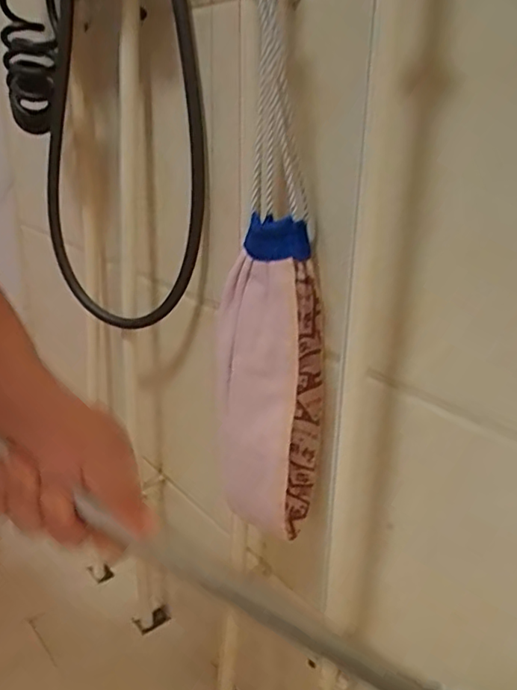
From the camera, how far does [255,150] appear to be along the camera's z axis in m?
0.500

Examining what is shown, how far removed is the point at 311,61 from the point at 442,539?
1.359ft

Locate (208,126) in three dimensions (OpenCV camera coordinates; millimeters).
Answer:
(-54, -231, 624)

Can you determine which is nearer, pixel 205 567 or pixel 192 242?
pixel 205 567

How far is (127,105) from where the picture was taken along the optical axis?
0.685 metres

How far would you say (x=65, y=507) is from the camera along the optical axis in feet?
1.018

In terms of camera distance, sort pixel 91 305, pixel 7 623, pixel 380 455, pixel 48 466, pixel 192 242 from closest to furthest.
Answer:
pixel 48 466
pixel 380 455
pixel 192 242
pixel 91 305
pixel 7 623

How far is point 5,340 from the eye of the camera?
1.069ft

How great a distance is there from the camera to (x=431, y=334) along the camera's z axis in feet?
1.588

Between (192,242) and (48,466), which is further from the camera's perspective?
(192,242)

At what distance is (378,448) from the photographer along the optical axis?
51.9 cm

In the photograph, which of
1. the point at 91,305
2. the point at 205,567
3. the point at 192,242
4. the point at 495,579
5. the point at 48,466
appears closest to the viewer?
the point at 48,466

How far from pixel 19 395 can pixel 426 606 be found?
0.392 metres

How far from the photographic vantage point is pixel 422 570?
1.672ft

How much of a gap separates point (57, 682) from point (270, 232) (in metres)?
0.807

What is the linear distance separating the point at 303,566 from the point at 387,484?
15.1 cm

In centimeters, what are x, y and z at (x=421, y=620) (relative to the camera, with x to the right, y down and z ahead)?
(14.1, 23.9, 51.4)

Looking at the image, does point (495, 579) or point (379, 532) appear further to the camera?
point (379, 532)

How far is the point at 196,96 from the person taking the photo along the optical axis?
603mm

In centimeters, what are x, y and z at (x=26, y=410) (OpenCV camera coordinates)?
(-12.6, 3.5, 31.2)

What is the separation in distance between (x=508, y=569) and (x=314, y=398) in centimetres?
21.1

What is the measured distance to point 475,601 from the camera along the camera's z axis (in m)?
0.480

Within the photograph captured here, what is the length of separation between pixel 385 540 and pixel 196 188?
0.398m
